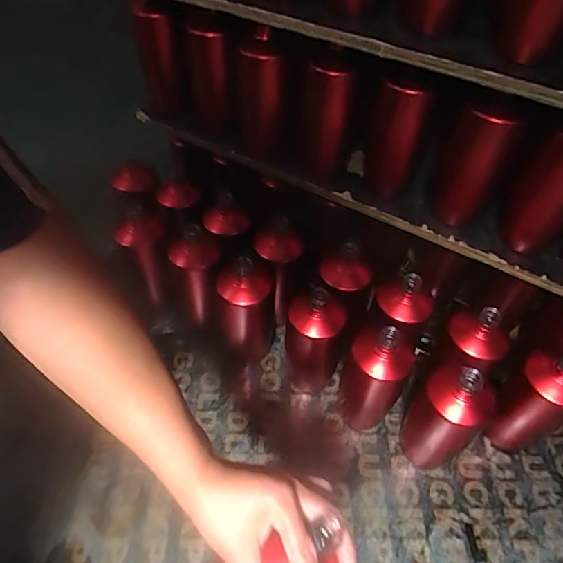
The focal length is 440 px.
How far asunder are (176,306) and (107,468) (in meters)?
0.281

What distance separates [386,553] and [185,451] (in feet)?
1.207

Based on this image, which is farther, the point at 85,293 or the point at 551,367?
the point at 551,367

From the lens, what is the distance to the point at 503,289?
2.500ft

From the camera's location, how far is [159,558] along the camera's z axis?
0.552m

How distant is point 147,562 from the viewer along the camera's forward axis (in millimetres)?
547

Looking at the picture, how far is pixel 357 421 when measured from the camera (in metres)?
0.667

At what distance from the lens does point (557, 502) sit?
605mm

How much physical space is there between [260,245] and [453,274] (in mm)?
382

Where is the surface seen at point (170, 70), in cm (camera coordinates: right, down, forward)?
(-17.3, -33.0, 69.5)

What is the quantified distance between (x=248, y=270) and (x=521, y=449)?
0.468 metres

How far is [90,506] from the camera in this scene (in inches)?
23.13

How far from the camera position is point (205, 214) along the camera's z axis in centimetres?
70.7

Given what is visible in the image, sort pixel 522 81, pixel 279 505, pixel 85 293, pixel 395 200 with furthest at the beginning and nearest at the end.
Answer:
1. pixel 395 200
2. pixel 522 81
3. pixel 279 505
4. pixel 85 293

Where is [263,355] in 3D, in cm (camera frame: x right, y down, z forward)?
(-2.9, 12.2, 73.1)

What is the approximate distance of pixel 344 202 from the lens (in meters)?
0.665

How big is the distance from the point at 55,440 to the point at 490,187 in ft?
2.312

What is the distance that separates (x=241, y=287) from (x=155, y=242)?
199mm

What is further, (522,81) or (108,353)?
(522,81)

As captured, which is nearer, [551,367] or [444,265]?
[551,367]

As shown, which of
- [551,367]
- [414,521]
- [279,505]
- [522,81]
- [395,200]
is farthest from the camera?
[395,200]

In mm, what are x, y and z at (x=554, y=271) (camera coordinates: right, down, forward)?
(362, -13, 587)

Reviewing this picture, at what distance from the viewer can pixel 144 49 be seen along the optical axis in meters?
0.736
